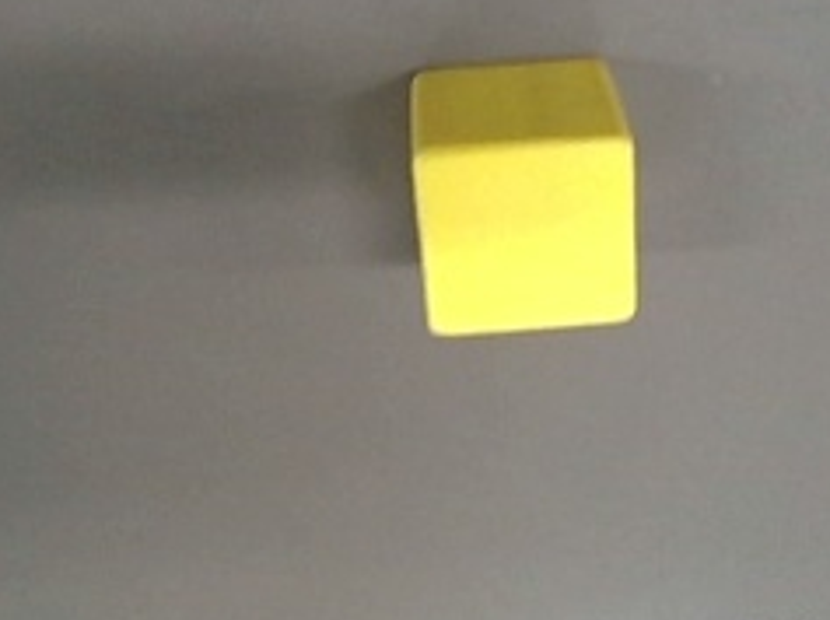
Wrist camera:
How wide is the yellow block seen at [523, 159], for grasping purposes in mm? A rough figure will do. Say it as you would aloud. Forty-eight millimetres.
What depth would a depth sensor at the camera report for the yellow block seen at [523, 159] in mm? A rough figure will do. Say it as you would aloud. Three hundred one millimetres.
